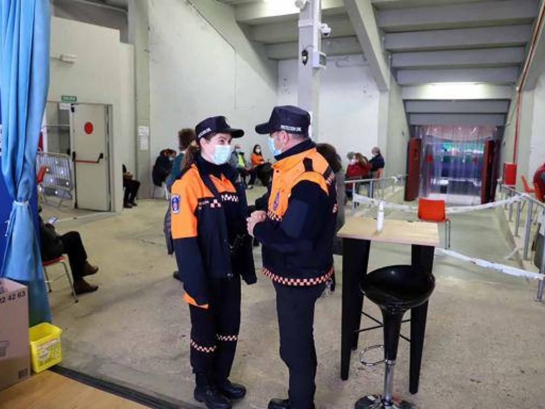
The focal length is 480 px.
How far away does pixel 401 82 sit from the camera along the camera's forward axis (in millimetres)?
12614

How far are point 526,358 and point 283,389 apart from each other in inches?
66.0

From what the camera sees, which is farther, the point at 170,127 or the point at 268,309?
the point at 170,127

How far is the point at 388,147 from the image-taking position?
12902mm

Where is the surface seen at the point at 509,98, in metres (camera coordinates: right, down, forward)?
(5.95, -2.68, 12.30)

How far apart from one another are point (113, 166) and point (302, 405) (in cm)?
653

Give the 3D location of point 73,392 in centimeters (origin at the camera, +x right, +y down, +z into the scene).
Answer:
(-112, 106, 267)

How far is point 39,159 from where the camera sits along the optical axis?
9.02 m

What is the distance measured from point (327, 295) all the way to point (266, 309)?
0.63 meters

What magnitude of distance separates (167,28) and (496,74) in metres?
7.71

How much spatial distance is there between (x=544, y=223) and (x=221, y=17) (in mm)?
8895

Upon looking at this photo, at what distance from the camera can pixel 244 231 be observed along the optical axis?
2553 millimetres

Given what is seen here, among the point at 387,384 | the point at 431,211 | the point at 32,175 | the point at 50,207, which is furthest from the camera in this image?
the point at 50,207

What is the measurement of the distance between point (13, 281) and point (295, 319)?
186 cm

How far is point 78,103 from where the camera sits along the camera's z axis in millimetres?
7039

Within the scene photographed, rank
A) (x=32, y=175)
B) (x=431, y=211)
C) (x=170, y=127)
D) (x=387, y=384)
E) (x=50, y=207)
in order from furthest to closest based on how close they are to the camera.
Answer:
1. (x=170, y=127)
2. (x=50, y=207)
3. (x=431, y=211)
4. (x=32, y=175)
5. (x=387, y=384)

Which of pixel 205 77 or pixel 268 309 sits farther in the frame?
pixel 205 77

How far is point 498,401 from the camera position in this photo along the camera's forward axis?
8.89 feet

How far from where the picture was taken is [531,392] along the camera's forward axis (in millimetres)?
2816

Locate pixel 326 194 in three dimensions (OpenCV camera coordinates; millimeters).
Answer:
(238, -43, 2128)

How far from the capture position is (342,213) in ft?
14.0

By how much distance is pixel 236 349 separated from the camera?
3275 millimetres
